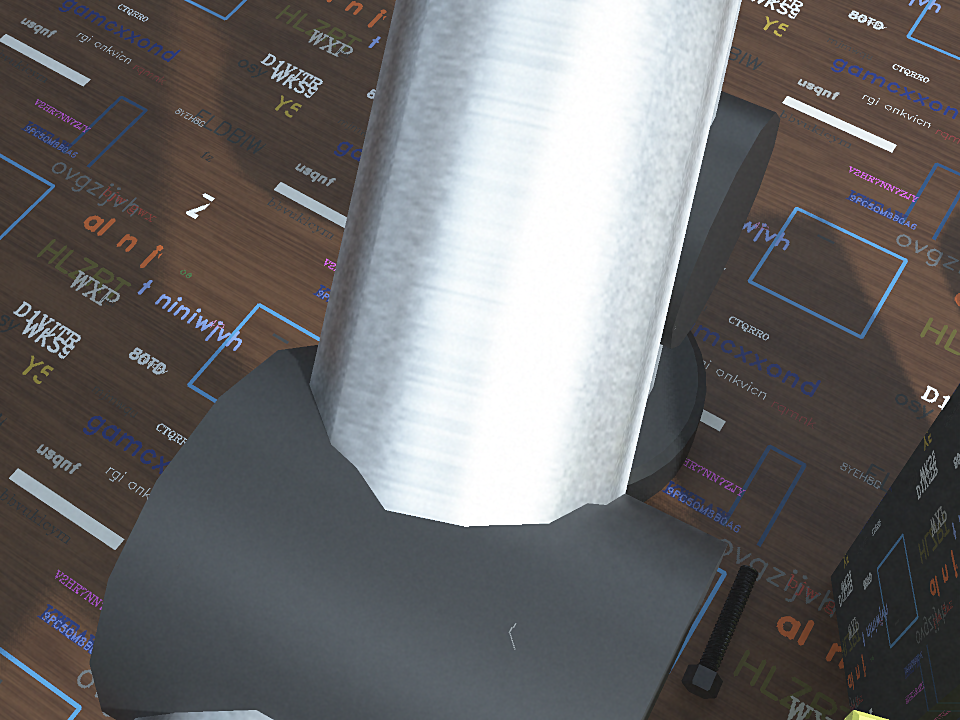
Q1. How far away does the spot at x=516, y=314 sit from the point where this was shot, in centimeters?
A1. 20.4

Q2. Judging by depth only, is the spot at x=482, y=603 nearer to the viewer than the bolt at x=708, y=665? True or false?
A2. true

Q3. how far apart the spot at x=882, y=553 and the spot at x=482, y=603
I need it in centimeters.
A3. 28.2

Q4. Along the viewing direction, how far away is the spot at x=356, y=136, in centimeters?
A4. 62.6

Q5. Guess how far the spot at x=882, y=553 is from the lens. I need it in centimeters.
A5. 44.0

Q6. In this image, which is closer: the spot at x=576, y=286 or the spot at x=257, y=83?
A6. spot at x=576, y=286

